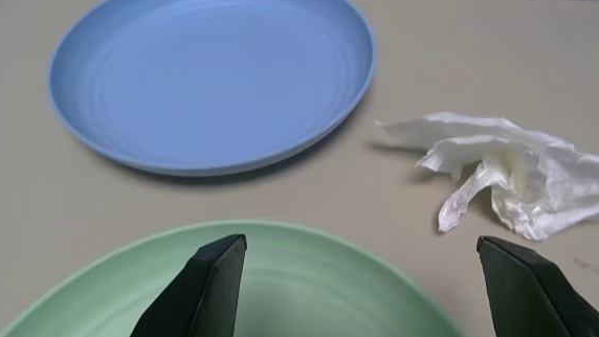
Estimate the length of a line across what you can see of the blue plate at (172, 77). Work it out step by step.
Actual span ≈ 18.4 cm
Opposite edges: (50, 93), (375, 52)
Apparent span = √((375 - 50)² + (93 - 52)²) = 328 px
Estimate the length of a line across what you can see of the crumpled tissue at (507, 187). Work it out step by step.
Actual span ≈ 5.0 cm
Opposite edges: (504, 224), (513, 123)
Apparent span = √((513 - 504)² + (224 - 123)²) = 101 px
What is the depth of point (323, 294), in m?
0.182
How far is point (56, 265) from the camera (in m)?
0.189
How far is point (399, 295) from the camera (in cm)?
18.2
